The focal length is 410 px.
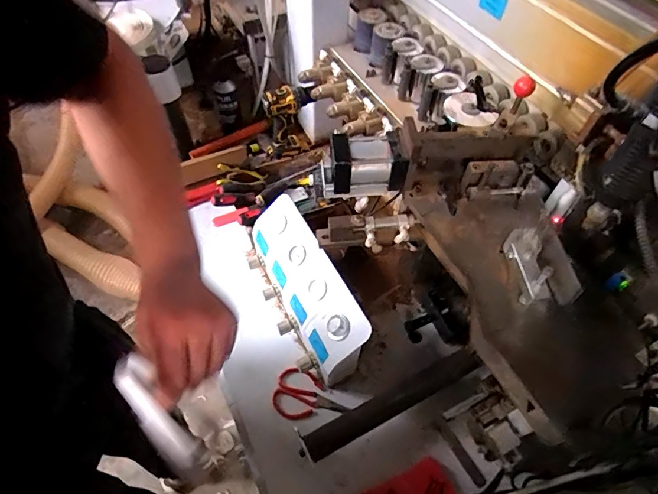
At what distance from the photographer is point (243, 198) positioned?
1005mm

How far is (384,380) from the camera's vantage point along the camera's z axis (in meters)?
0.841

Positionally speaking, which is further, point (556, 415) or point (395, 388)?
point (395, 388)

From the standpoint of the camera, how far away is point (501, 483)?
737 mm

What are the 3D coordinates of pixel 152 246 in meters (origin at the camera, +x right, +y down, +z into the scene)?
(-0.183, -0.001, 0.423)

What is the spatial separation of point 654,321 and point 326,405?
0.559 m

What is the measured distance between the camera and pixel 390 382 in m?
0.835

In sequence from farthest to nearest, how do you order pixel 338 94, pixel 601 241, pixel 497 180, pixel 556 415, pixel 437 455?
pixel 338 94 → pixel 437 455 → pixel 497 180 → pixel 601 241 → pixel 556 415

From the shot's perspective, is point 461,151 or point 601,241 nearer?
point 601,241

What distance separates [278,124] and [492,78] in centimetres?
53.7

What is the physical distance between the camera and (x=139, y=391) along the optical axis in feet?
1.025

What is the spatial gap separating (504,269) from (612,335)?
163 millimetres

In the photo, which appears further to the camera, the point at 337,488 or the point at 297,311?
the point at 297,311

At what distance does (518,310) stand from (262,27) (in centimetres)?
93.7

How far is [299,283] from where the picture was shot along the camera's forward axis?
83.1 centimetres

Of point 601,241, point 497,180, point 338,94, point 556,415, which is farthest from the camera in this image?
point 338,94

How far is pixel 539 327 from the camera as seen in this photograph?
56.9 cm

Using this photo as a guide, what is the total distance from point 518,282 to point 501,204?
5.84 inches

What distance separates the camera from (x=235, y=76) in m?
1.218

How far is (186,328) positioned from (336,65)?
2.481 ft

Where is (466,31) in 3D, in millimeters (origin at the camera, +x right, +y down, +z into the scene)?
(266, -417, 790)

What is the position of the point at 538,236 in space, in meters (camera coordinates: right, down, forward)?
(0.313, -0.016, 0.609)

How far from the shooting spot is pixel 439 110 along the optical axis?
0.811m
